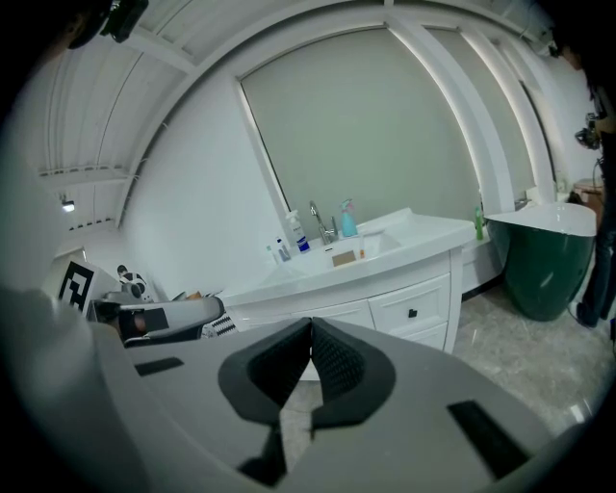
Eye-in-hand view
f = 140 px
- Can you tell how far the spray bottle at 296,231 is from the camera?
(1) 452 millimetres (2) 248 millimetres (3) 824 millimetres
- 3
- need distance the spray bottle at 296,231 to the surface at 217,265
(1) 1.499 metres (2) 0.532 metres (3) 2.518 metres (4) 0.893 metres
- 4
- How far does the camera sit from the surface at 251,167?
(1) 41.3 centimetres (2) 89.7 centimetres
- 2
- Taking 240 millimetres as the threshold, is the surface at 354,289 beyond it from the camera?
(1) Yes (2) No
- 1
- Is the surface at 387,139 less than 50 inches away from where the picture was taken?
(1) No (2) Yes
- 2
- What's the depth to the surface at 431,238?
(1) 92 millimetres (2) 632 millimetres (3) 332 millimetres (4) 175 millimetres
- 3
